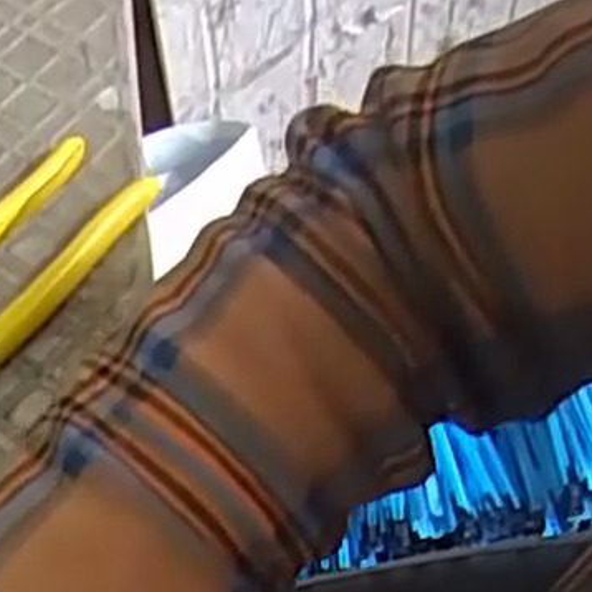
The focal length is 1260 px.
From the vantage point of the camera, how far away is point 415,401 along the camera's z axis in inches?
12.51

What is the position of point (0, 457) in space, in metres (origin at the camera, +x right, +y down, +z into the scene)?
(-0.096, 0.053, 0.403)

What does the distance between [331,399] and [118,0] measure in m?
0.27

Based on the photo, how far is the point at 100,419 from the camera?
0.30 metres

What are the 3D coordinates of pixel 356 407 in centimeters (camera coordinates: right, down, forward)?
(1.5, 2.8, 31.0)

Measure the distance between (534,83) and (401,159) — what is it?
0.123ft

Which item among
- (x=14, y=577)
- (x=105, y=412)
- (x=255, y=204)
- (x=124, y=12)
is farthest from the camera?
(x=124, y=12)

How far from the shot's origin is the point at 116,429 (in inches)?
11.63

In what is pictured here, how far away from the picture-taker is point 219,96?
39.46 inches

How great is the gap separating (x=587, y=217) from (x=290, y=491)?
9.5 cm

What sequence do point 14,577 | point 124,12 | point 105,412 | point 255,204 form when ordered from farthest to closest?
point 124,12, point 255,204, point 105,412, point 14,577

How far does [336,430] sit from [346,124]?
0.08m

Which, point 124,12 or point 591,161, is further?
point 124,12

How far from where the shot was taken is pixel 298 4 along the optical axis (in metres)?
0.94

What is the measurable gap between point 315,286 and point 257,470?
48mm

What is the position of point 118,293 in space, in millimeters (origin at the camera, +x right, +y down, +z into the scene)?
(-63, -1, 440)

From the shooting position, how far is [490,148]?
1.001ft

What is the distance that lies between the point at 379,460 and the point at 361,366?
0.03 m

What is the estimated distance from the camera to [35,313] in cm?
42.7

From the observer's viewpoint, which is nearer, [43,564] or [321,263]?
[43,564]

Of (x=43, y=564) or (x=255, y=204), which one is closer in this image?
(x=43, y=564)

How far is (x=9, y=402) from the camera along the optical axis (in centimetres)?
41.4

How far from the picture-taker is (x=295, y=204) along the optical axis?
1.059 ft
